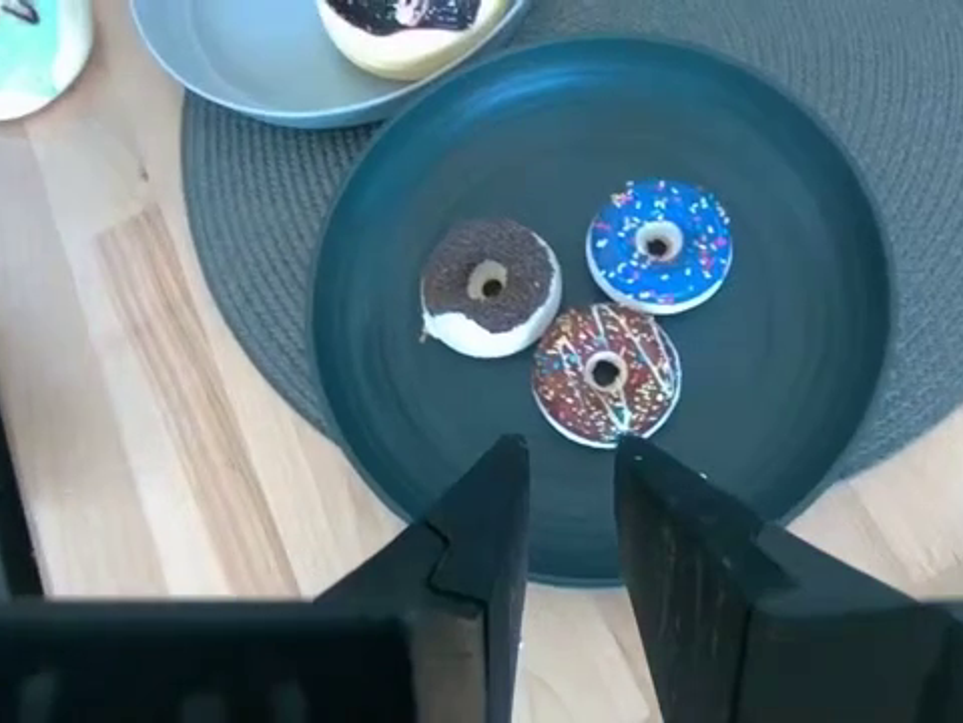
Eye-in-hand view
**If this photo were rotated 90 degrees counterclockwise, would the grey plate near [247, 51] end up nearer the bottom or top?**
bottom

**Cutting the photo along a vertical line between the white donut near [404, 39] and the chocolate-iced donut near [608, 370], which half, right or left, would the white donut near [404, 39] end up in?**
left

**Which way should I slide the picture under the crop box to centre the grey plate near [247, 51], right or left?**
right

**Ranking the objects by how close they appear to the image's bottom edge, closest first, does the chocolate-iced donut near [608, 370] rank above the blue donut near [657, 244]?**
yes

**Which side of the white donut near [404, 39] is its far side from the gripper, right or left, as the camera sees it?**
left

